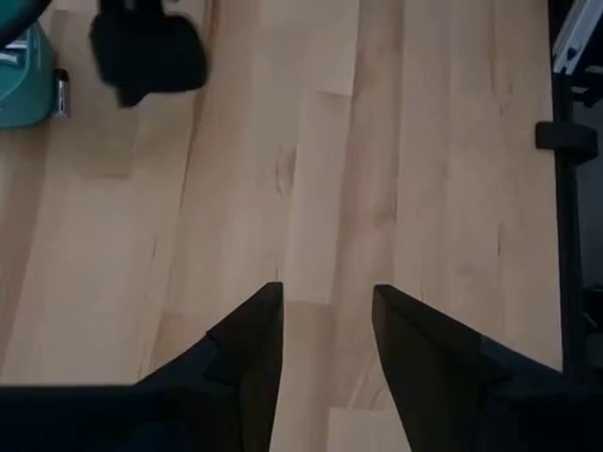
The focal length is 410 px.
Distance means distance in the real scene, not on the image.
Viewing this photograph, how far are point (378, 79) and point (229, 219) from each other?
0.191 m

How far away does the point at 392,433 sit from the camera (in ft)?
1.041

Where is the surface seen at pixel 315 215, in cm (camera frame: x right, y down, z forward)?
(1.2, -0.9, 34.7)

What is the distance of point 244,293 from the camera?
327mm

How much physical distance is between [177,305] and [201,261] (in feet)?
0.129

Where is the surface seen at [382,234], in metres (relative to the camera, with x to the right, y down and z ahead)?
(0.069, 0.007, 0.351)

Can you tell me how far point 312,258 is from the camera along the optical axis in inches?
13.36

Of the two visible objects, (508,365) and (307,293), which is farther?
(307,293)

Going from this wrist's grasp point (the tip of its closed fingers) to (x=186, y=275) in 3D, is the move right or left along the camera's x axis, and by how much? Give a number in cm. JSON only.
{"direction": "left", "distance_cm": 9.9}

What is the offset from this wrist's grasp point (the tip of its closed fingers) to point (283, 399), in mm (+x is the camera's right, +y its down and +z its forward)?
(-21, 115, 203)

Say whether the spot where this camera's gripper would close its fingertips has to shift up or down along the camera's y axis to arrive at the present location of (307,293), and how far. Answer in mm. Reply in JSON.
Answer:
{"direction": "down", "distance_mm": 35}

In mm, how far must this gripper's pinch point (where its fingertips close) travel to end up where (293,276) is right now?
226

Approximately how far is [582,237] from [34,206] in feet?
1.585

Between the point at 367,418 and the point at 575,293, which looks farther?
the point at 575,293

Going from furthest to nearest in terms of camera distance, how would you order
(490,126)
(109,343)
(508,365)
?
(490,126), (109,343), (508,365)

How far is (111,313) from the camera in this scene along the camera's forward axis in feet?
1.022

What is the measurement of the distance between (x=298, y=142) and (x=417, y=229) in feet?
0.422

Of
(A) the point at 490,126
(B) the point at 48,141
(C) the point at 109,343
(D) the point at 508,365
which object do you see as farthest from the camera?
(A) the point at 490,126

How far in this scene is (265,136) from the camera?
35.7 centimetres

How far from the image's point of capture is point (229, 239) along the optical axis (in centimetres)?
33.4

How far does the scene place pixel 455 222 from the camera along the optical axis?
361 mm

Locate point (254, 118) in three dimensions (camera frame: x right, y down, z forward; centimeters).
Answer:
(-4.2, -9.5, 36.0)

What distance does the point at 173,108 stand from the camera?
353 millimetres

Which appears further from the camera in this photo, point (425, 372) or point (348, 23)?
point (348, 23)

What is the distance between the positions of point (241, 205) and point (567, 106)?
32.6cm

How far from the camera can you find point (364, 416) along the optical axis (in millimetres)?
318

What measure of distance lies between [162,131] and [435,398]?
0.330m
